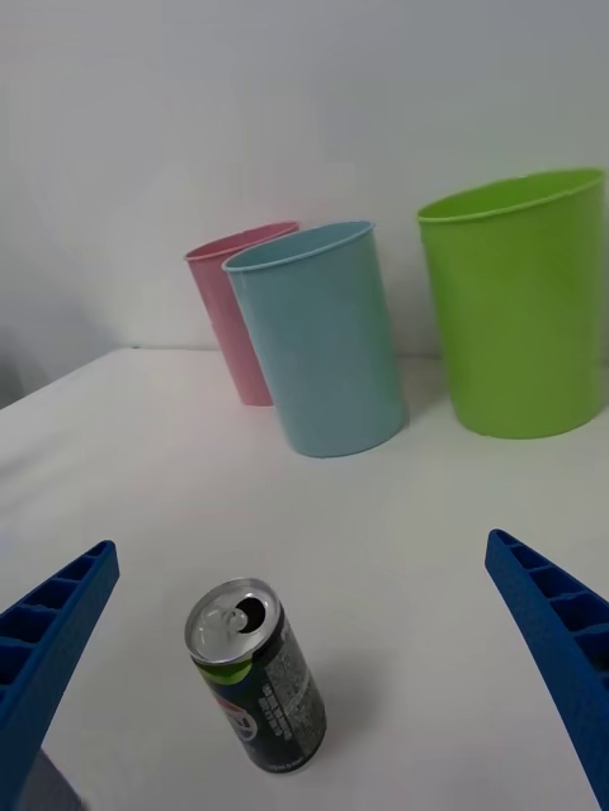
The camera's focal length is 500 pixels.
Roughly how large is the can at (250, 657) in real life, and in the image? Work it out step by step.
Actual size ~ 11.2 cm
Edge pixels: (215, 587), (303, 763)
Apparent size = sqrt((303 - 215)**2 + (763 - 587)**2) = 197 px
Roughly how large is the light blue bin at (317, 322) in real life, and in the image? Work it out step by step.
Actual size ~ 26.4 cm
Edge pixels: (293, 233), (362, 451)
Apparent size = sqrt((362 - 293)**2 + (451 - 233)**2) = 229 px
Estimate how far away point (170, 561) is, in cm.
46.8
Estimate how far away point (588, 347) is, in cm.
45.4
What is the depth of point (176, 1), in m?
0.652
